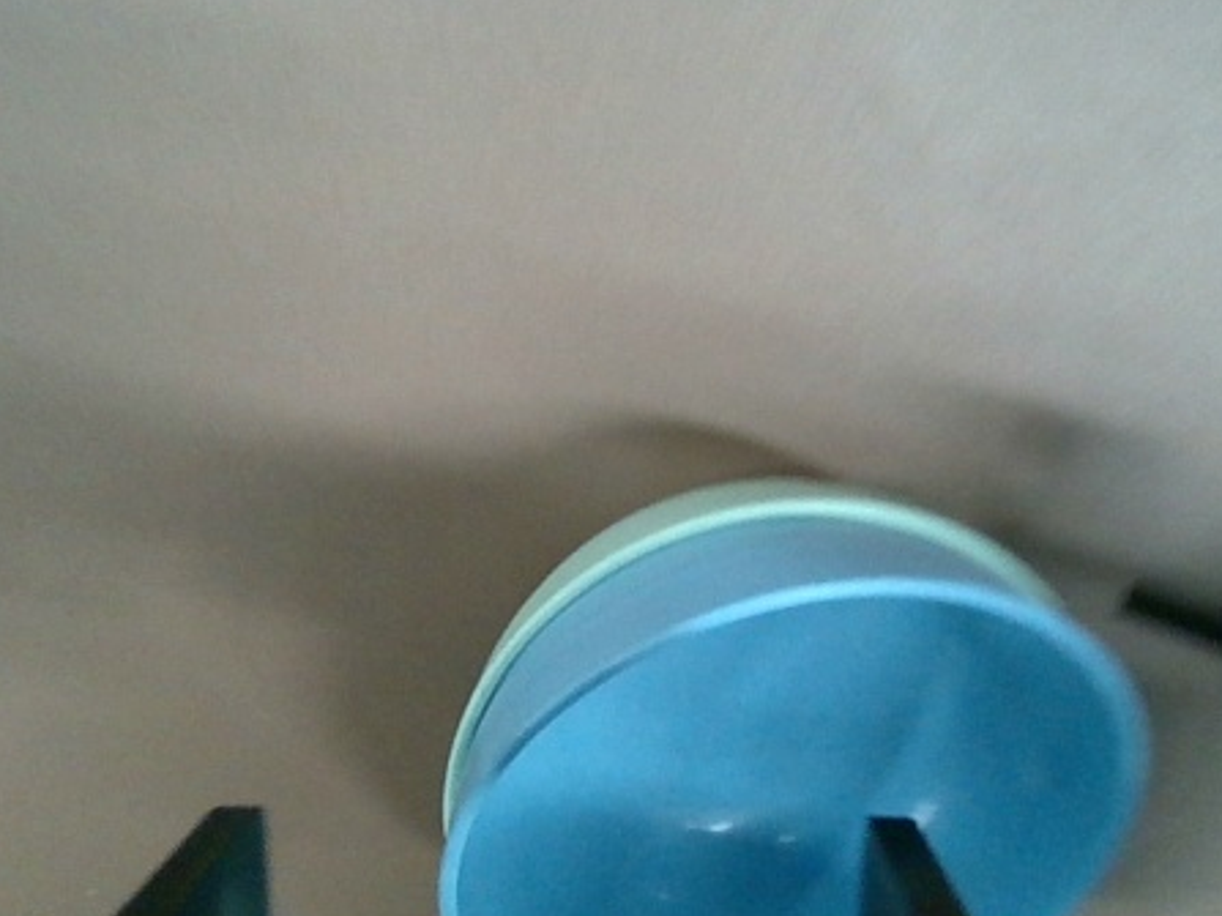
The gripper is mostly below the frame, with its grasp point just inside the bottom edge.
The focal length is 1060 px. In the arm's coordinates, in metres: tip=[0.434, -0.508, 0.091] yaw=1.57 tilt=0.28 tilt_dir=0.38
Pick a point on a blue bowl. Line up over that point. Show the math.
Blue bowl: at (791, 671)
Where the gripper would land: (546, 611)
Offset right in the picture ≈ 0.057 m
Offset up in the picture ≈ -0.014 m
Picture right, in the arm's axes = (cos(yaw), sin(yaw)) = (cos(1.57), sin(1.57)) = (0.001, 1.000)
Picture up, in the arm's axes = (-sin(yaw), cos(yaw)) = (-1.000, 0.001)
Move = offset right × picture right + offset up × picture up = 0.057 × (0.001, 1.000) + (-0.014) × (-1.000, 0.001) = (0.014, 0.057) m
Goal = tip + move = (0.434, -0.508) + (0.014, 0.057) = (0.448, -0.451) m
Length of the move = √(0.014² + 0.057²) = 0.059 m
Lined up before moving (within 0.02 m)? 0.059 ≥ 0.02, so no
